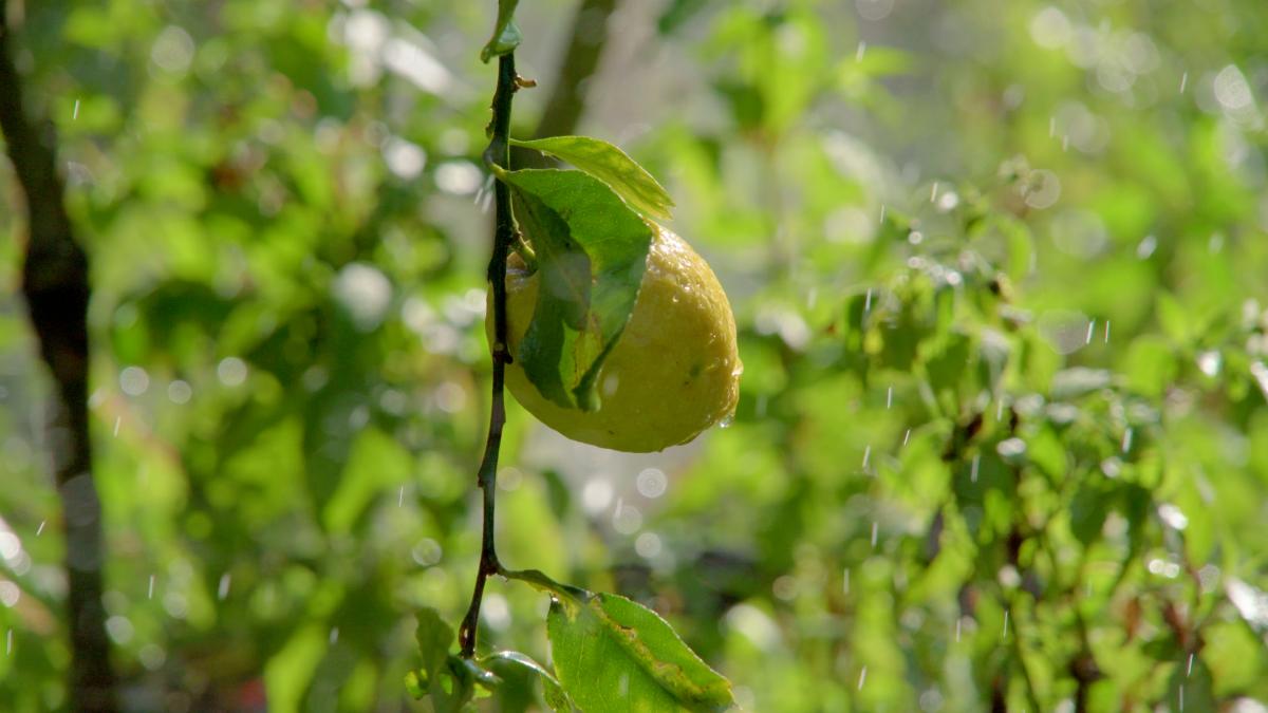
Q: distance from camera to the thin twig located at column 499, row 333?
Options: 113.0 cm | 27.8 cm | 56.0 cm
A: 56.0 cm
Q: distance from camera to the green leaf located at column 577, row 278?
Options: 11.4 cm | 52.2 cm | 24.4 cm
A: 52.2 cm
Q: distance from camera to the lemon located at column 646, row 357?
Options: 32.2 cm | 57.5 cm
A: 57.5 cm
